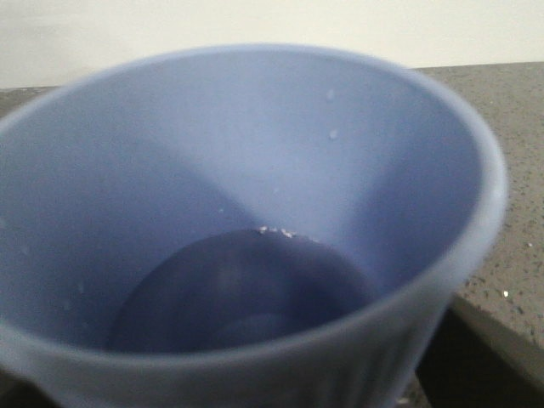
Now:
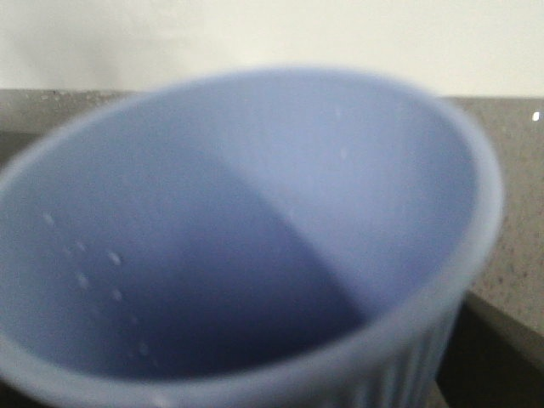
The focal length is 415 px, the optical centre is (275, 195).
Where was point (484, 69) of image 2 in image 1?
[375, 51]
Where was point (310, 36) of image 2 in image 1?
[211, 22]
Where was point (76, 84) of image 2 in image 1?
out of view
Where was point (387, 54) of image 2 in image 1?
[288, 40]
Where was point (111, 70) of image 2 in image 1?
out of view
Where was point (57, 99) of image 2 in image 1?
out of view
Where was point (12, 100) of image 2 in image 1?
out of view
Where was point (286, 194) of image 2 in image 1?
[301, 173]
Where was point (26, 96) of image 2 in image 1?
out of view
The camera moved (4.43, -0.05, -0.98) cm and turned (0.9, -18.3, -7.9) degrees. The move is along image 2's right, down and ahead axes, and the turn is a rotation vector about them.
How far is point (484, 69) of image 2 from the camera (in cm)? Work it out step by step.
Match in image 1: (375, 51)
Lens distortion: small
With the camera's turn undone = (375, 51) rotated by (-0.9, 18.3, 7.9) degrees = (554, 64)
Disparity in x = 554 - 484 = 70 px
Pixels from centre = 554 - 275 = 279 px
Depth = (focal length * move right - pixels from centre * move ahead) / disparity = (415 * 4.43 - 279 * (-0.98)) / 70 = (1838.45 - (-273.42)) / 70 = 2111.87 / 70 = 30.2 cm
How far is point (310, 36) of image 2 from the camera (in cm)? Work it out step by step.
Match in image 1: (211, 22)
Lens distortion: small
With the camera's turn undone = (211, 22) rotated by (-0.9, 18.3, 7.9) degrees = (369, 30)
Disparity in x = 369 - 310 = 59 px
Pixels from centre = 369 - 275 = 94 px
Depth = (focal length * move right - pixels from centre * move ahead) / disparity = (415 * 4.43 - 94 * (-0.98)) / 59 = (1838.45 - (-92.12)) / 59 = 1930.57 / 59 = 32.7 cm
